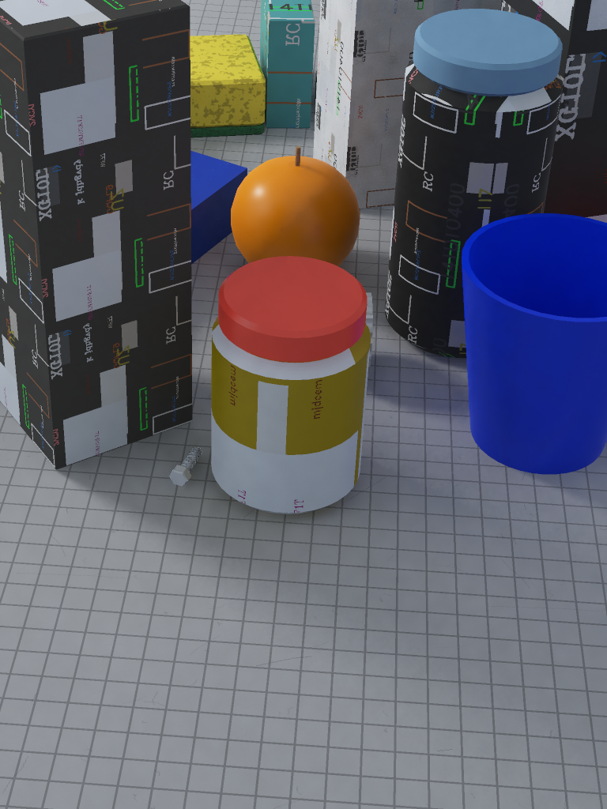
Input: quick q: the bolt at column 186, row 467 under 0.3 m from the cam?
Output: no
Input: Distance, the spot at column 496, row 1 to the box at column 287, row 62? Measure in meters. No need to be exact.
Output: approx. 0.15 m
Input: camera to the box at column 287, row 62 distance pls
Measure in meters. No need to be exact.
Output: approx. 0.90 m
